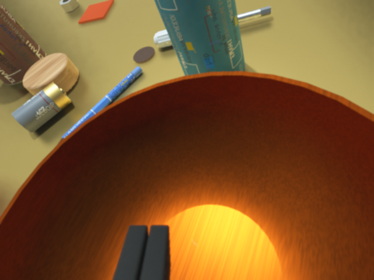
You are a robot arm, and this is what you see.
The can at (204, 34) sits 0.138 metres from the gripper's fingertips.
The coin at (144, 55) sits 0.234 metres from the gripper's fingertips.
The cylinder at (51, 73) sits 0.257 metres from the gripper's fingertips.
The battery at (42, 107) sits 0.219 metres from the gripper's fingertips.
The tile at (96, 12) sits 0.389 metres from the gripper's fingertips.
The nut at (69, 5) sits 0.447 metres from the gripper's fingertips.
